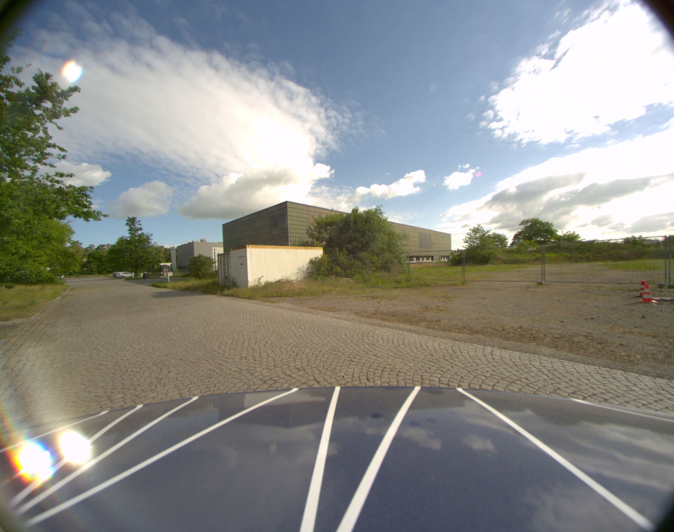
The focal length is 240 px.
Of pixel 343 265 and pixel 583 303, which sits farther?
pixel 343 265

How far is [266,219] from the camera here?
121 feet

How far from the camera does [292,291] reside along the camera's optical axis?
41.1 feet

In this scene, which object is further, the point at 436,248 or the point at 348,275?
the point at 436,248

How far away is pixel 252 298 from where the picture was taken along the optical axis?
11420mm

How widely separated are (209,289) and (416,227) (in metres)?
55.2

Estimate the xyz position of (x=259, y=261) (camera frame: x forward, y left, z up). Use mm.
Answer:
(14543, 4832, 419)

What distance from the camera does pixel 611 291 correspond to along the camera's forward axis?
9152 millimetres

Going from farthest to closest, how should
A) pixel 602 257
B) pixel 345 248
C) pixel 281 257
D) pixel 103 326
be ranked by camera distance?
pixel 602 257, pixel 345 248, pixel 281 257, pixel 103 326

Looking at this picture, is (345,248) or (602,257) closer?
(345,248)

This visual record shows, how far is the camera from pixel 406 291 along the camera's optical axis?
12.1 metres

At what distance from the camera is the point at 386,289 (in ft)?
44.1

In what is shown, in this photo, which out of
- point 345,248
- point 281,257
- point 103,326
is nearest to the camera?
point 103,326

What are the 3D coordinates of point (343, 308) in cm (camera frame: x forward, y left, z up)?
(859, -17, -144)

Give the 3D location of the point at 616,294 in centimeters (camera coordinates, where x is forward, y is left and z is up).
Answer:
(857, -1008, -94)

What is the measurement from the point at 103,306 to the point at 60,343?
25.7 ft

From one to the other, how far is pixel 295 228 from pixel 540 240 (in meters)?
73.8

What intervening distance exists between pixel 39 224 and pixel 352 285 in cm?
1303

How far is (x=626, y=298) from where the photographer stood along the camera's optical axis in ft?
26.1

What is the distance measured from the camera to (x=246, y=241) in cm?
4171

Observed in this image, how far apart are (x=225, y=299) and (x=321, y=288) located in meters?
5.08

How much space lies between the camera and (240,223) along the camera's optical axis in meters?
43.3

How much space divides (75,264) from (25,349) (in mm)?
32023
